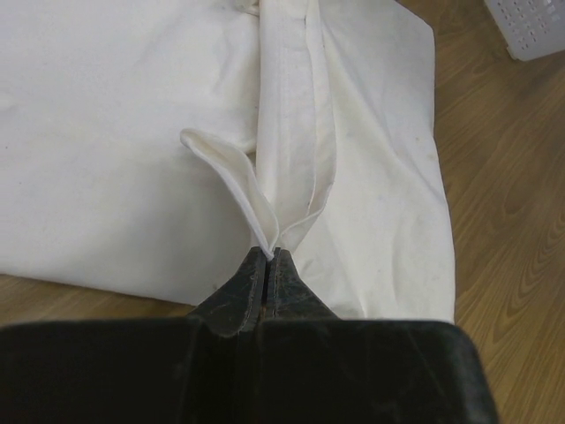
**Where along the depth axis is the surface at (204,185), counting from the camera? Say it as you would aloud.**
twenty centimetres

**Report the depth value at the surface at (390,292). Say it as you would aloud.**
twenty-four centimetres

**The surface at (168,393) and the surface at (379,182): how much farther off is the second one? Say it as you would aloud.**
twenty-three centimetres

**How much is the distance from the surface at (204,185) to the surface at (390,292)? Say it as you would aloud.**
fifteen centimetres

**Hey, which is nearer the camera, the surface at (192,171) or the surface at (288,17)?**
the surface at (192,171)

